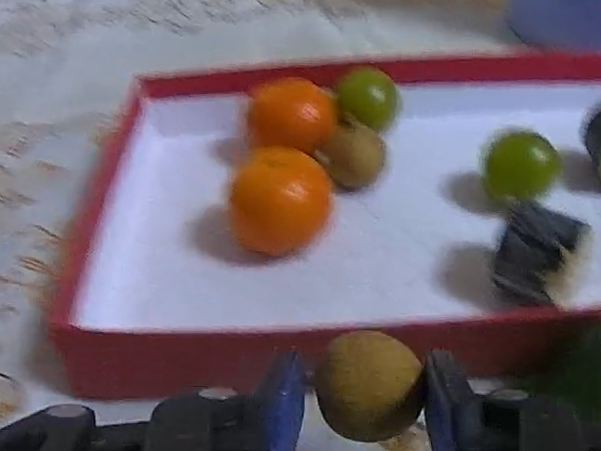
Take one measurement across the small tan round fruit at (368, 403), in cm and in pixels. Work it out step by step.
True size ≈ 2.3 cm
Opposite edges: (368, 331), (368, 443)
Size in pixels = 443 - 331 = 112 px
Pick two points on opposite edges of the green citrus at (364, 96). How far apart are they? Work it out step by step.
True size ≈ 3.3 cm
Opposite edges: (337, 85), (399, 111)
Size in pixels = √((399 - 337)² + (111 - 85)²) = 67 px
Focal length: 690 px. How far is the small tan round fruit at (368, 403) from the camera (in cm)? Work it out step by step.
Depth = focal length · true size / size in pixels = 690 · 2.3 / 112 = 14.2 cm
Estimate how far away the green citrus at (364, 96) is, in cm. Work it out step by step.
Depth = focal length · true size / size in pixels = 690 · 3.3 / 67 = 34.0 cm
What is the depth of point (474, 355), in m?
0.212
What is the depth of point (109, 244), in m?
0.271
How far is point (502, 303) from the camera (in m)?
0.254
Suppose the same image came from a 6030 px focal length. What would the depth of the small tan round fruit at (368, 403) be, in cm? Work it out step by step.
Depth = focal length · true size / size in pixels = 6030 · 2.3 / 112 = 123.8 cm
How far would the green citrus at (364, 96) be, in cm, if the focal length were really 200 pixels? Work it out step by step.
Depth = focal length · true size / size in pixels = 200 · 3.3 / 67 = 9.9 cm
